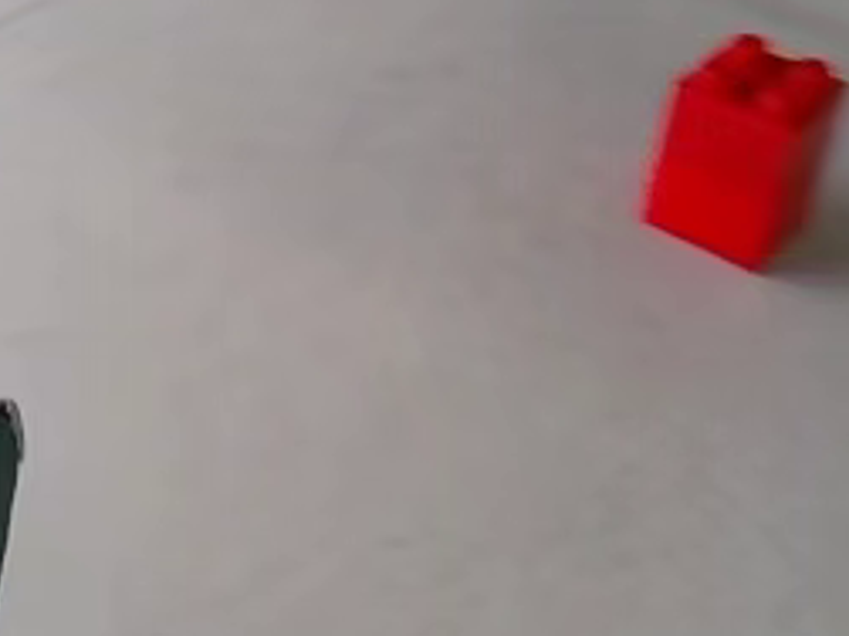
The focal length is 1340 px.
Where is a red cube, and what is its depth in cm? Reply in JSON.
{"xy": [749, 130], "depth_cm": 28.7}
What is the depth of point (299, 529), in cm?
23.7
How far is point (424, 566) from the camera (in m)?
0.23
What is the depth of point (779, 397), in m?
0.27
